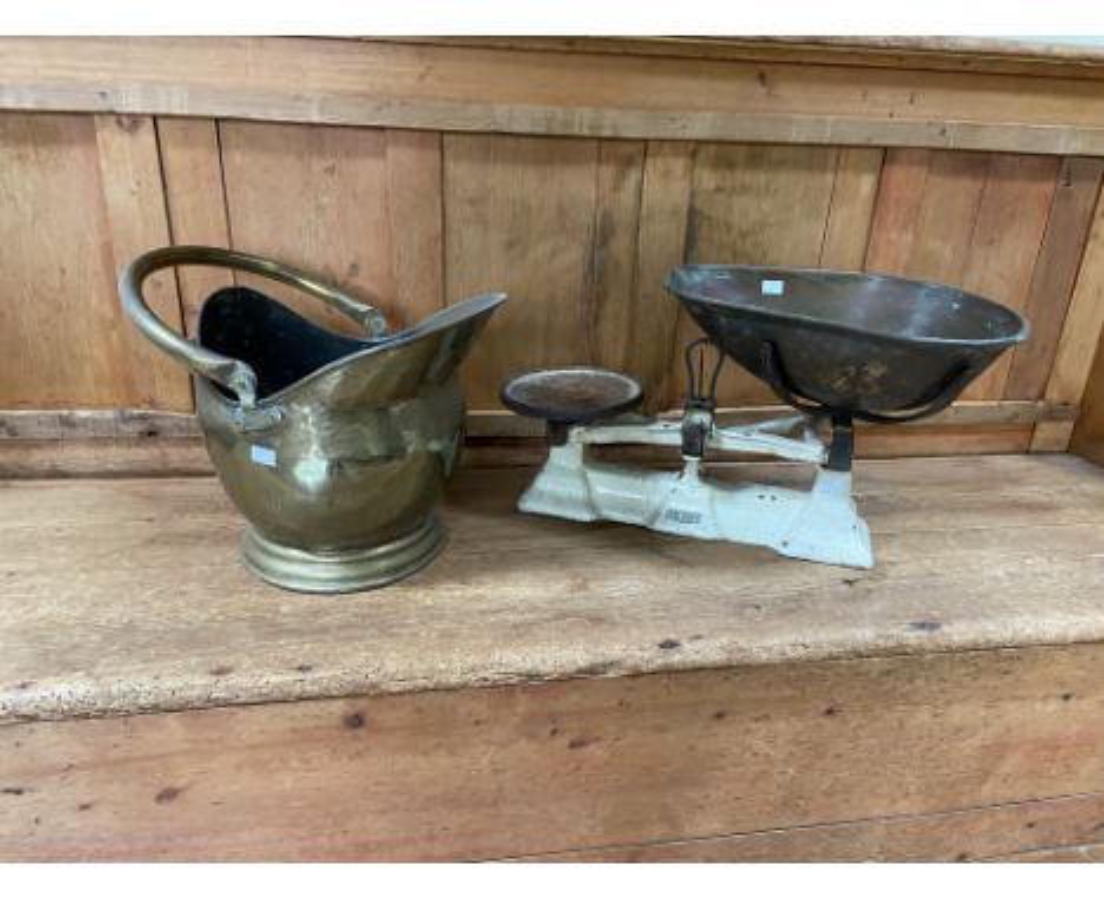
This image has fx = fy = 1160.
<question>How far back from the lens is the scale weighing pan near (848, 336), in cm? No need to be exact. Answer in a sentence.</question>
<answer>The estimated depth of the scale weighing pan near (848, 336) from the camera is 107 cm.</answer>
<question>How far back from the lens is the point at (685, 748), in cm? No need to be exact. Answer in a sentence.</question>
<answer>The estimated depth of the point at (685, 748) from the camera is 111 cm.</answer>
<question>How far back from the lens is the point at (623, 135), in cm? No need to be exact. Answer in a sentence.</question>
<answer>The estimated depth of the point at (623, 135) from the camera is 126 cm.</answer>
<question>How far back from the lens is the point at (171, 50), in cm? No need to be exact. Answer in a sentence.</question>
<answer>The estimated depth of the point at (171, 50) from the camera is 118 cm.</answer>
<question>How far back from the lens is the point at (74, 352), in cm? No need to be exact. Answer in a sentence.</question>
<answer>The estimated depth of the point at (74, 352) from the camera is 130 cm.</answer>
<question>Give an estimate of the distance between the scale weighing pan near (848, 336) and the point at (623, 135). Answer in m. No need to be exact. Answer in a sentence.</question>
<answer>The point at (623, 135) lies at a distance from the scale weighing pan near (848, 336) of about 0.36 m.</answer>
